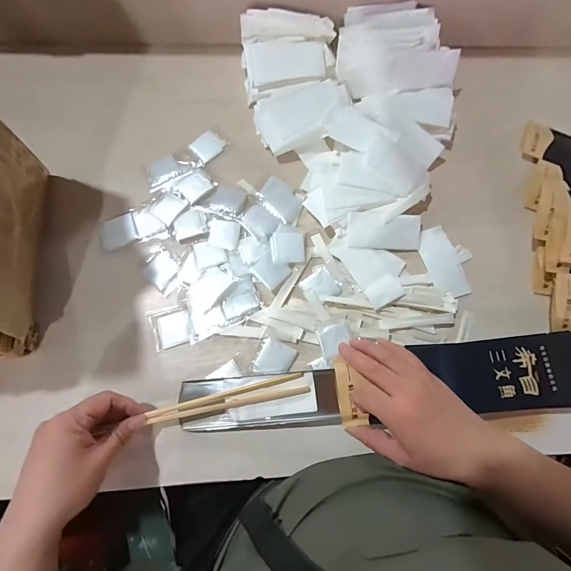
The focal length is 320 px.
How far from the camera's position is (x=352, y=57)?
45.0cm

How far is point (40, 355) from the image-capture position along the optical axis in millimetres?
376

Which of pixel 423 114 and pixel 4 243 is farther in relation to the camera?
pixel 423 114

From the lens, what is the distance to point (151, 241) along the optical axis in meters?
0.41

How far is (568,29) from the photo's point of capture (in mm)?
635

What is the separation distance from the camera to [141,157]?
44.7 cm

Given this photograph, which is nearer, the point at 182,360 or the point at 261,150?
the point at 182,360

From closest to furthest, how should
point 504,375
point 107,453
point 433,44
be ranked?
1. point 107,453
2. point 504,375
3. point 433,44

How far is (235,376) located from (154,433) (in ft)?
0.36

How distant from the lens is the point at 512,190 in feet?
1.45

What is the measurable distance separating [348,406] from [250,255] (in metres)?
0.21

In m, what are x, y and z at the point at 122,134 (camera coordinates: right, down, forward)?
(-0.238, -0.221, 0.466)

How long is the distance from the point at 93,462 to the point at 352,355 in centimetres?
26.5

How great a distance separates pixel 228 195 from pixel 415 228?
0.25 metres

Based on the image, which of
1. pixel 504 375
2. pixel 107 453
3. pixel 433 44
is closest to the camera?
pixel 107 453

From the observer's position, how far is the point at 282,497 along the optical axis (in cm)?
33.4

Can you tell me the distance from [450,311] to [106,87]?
1.874ft

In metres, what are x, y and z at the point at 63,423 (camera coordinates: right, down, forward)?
(-0.195, 0.122, 0.281)

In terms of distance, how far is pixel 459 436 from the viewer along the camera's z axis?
0.28 m

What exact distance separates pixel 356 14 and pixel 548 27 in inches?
20.51

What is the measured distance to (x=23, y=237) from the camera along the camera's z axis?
0.35 m

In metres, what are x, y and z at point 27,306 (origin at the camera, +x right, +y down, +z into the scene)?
(-0.285, 0.023, 0.353)

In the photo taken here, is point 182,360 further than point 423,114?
No
